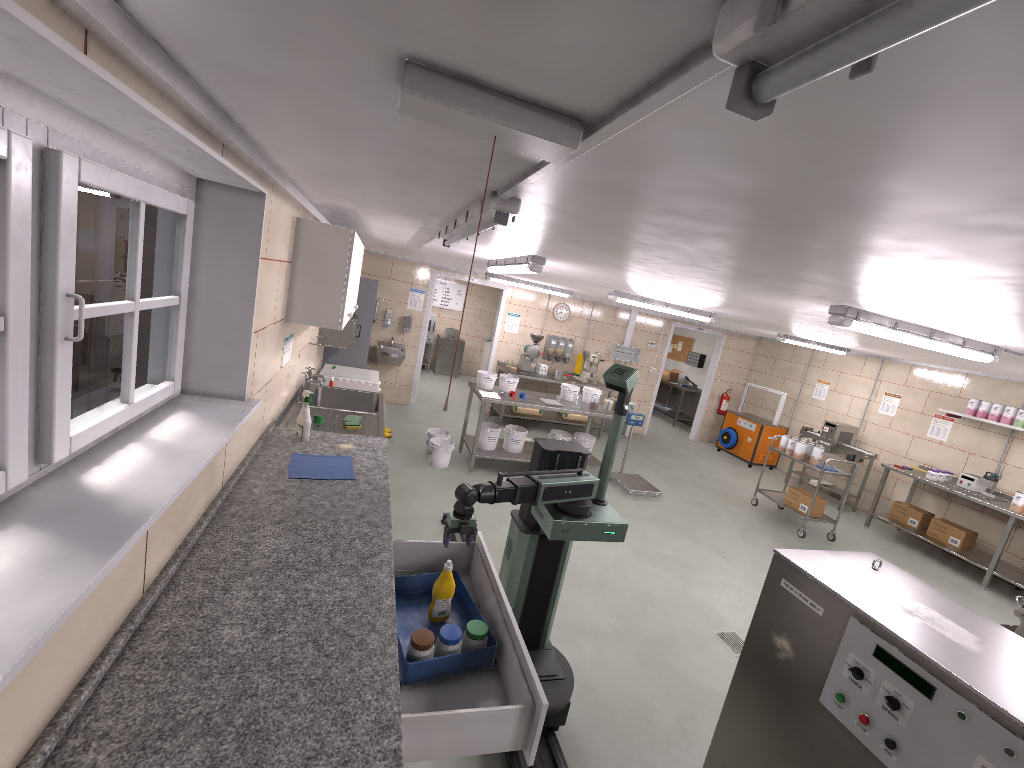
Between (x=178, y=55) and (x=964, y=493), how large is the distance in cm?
703.3

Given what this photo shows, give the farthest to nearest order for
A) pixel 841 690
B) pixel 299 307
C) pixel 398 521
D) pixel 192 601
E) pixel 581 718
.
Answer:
pixel 398 521, pixel 299 307, pixel 581 718, pixel 841 690, pixel 192 601

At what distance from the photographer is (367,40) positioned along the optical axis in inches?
24.60

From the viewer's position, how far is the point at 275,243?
2034 mm

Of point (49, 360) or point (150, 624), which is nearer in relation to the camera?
point (49, 360)

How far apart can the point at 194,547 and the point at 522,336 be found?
20.163 feet

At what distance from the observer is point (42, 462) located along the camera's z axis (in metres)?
1.05

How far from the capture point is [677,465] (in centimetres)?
683.4

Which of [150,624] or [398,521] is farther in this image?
[398,521]

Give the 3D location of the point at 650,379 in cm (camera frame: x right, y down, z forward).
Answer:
(247.9, -8.1, 815.3)

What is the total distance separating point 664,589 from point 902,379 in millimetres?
5253

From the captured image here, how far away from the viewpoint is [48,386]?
40.34 inches

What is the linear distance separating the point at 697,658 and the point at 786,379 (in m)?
6.53

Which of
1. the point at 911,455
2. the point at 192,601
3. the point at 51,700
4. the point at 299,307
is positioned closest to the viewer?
the point at 51,700

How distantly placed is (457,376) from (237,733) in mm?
9092

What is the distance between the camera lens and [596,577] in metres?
3.43

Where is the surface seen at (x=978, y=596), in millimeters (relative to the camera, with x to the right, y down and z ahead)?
(4578, 2085, 4470)

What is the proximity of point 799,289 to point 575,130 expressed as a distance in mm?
1732

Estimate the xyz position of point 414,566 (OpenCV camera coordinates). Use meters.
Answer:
(-0.398, 0.746, 1.861)

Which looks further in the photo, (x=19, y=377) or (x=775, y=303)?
(x=775, y=303)

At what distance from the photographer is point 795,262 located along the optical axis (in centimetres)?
147.5

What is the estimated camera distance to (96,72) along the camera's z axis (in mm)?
703

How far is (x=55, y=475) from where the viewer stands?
1098 mm
